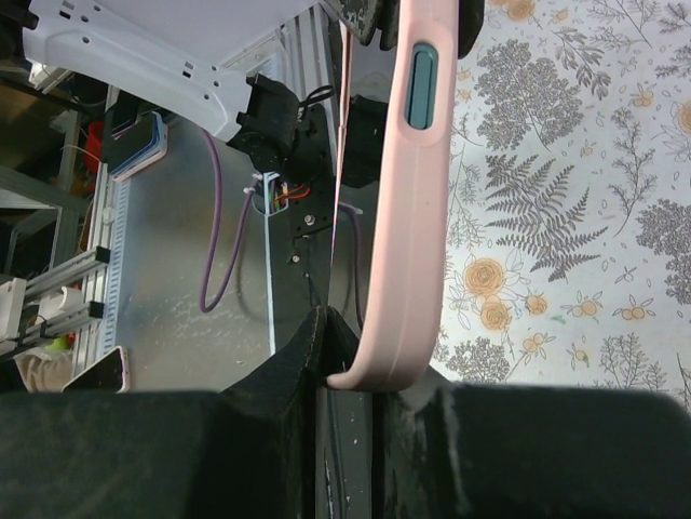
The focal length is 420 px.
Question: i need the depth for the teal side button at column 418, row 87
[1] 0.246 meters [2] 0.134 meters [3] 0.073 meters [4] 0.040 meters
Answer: 3

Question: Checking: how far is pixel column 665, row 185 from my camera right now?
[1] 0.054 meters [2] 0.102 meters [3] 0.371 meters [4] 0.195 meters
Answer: 3

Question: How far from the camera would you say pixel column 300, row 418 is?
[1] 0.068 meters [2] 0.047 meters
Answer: 1

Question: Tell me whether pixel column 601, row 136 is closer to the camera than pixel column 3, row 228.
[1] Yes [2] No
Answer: 1

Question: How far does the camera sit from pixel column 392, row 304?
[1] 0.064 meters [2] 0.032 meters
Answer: 1

